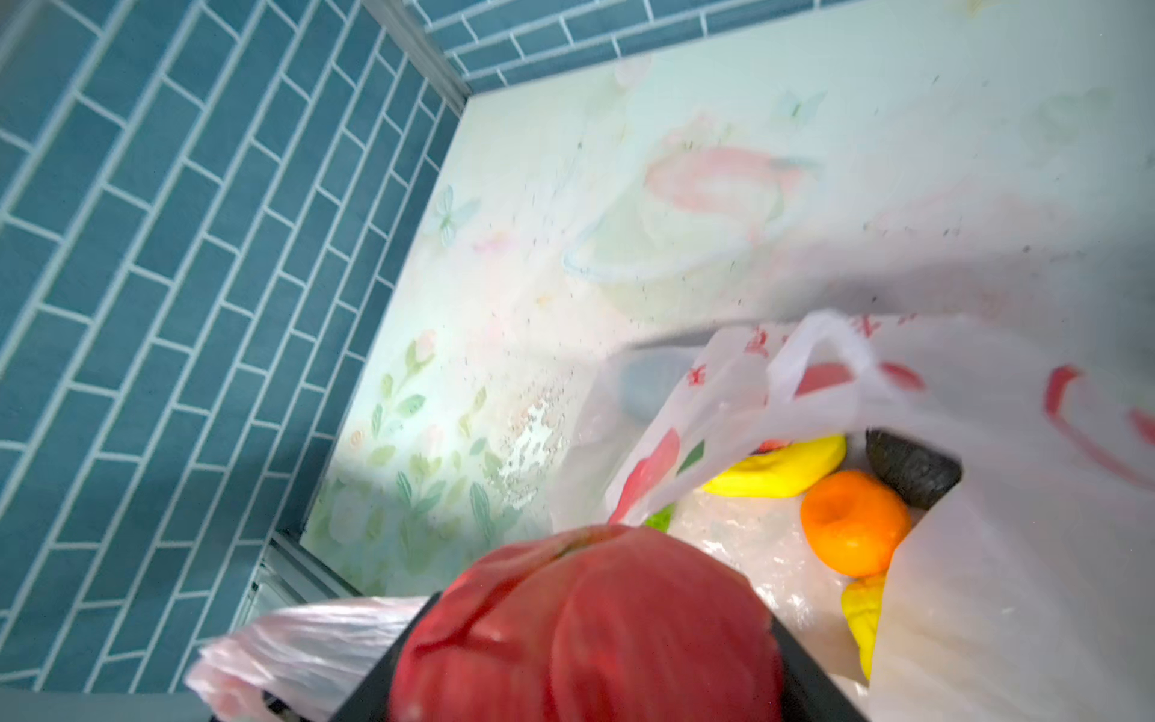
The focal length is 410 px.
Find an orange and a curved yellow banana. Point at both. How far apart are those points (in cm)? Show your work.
Orange: pixel (856, 517), depth ≈ 25.2 cm
Curved yellow banana: pixel (776, 475), depth ≈ 29.5 cm
Difference across the image ≈ 3.3 cm
Depth difference = 29.5 - 25.2 = 4.3 cm
Straight-line distance = √(difference across the image² + depth difference²) = √(3.3² + 4.3²) = 5.4 cm
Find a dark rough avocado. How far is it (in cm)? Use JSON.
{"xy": [912, 470], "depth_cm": 25.1}
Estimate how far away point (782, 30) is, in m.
0.45
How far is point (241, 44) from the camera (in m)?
0.48
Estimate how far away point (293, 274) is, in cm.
56.6
